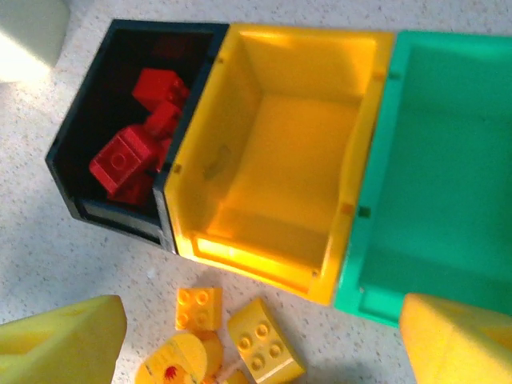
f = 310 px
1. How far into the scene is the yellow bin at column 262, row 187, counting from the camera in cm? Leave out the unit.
27.5
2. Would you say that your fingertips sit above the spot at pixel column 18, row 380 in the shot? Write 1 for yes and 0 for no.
1
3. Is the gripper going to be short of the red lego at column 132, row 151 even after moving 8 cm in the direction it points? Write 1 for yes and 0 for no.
1
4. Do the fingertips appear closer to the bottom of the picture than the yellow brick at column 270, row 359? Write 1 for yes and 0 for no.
0
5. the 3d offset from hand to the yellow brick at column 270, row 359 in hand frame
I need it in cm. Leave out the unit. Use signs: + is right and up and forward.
0.8, -12.9, 7.7
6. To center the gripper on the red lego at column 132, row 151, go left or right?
left
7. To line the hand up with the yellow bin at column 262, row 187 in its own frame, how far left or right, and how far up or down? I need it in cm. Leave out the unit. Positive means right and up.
0.2, -4.3
